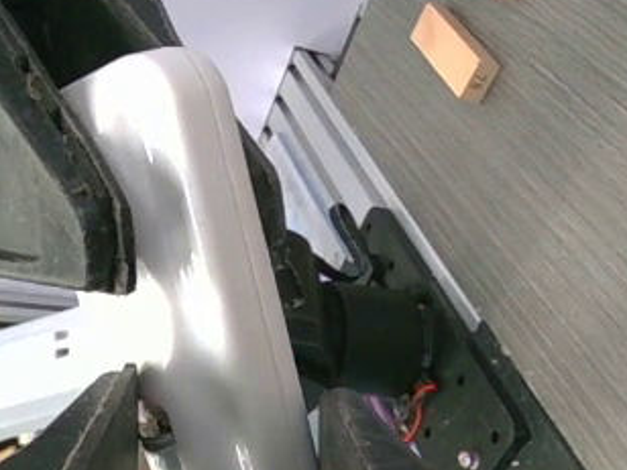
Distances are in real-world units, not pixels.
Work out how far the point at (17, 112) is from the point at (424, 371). Measured in 3D, the distance from the point at (17, 112) to the point at (424, 371) is 0.381 metres.
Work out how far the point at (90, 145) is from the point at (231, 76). Measured in 3D, the distance from the point at (90, 145) to the point at (231, 76) is 0.612 metres.
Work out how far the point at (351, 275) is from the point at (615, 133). Measured in 3D, the distance from the point at (351, 275) to the point at (615, 133) is 0.211 metres.
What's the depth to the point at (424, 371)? The point at (424, 371) has a depth from the camera of 0.486 metres.
